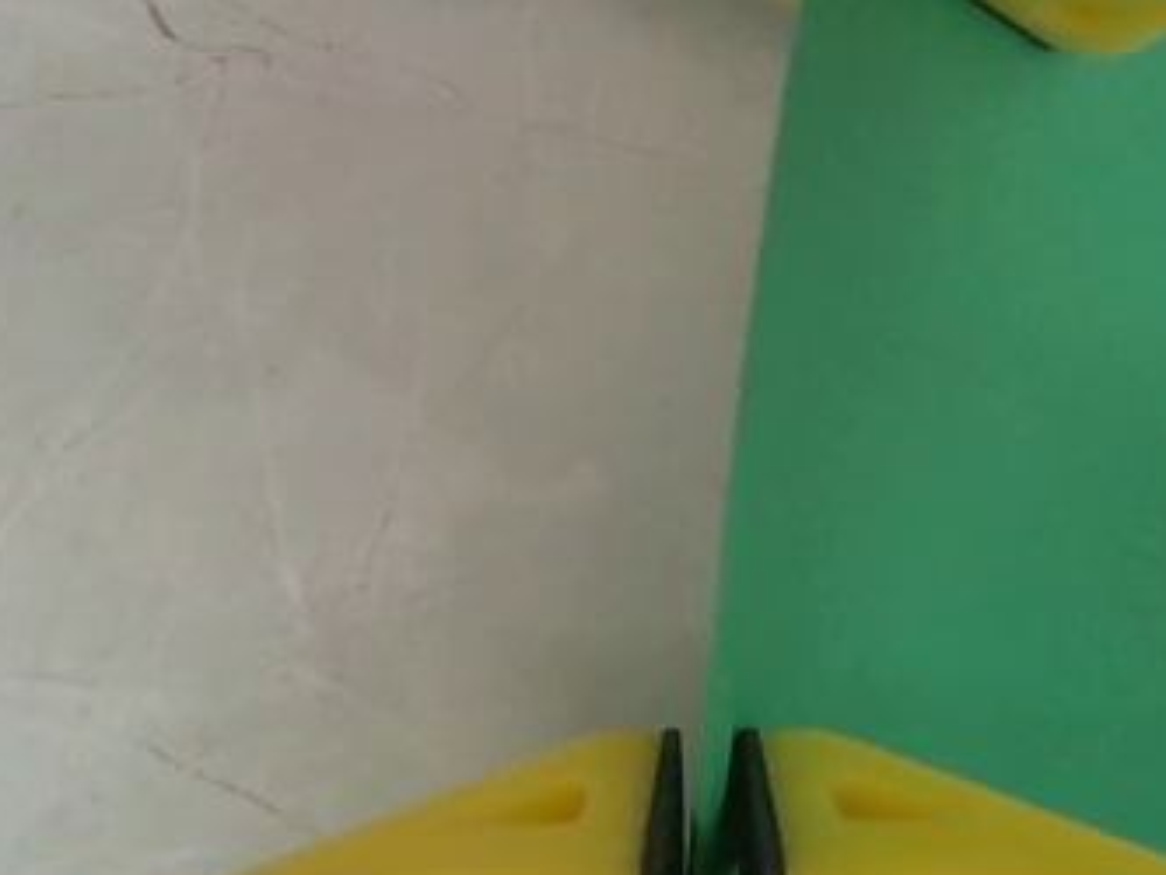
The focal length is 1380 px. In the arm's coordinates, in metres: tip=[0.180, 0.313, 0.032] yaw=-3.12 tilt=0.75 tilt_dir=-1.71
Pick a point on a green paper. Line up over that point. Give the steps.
Green paper: pixel (1153, 348)
Going straight down, the gripper lands at: (712, 800)
Error right in the image ≈ 0.042 m
Error up in the image ≈ 0.036 m
Image right, in the arm's axes = (cos(yaw), sin(yaw)) = (cos(-3.12), sin(-3.12)) = (-1.000, -0.022)
Image up, in the arm's axes = (-sin(yaw), cos(yaw)) = (0.022, -1.000)
Move = error right * image right + error up * image up = 0.042 * (-1.000, -0.022) + 0.036 * (0.022, -1.000) = (-0.041, -0.037) m
New position = tip + move = (0.180, 0.313) + (-0.041, -0.037) = (0.139, 0.276) m
Length of the move = sqrt((-0.041)^2 + (-0.037)^2) = 0.055 m
Lined up before the move (within 0.02 m)? 0.055 >= 0.02, so no
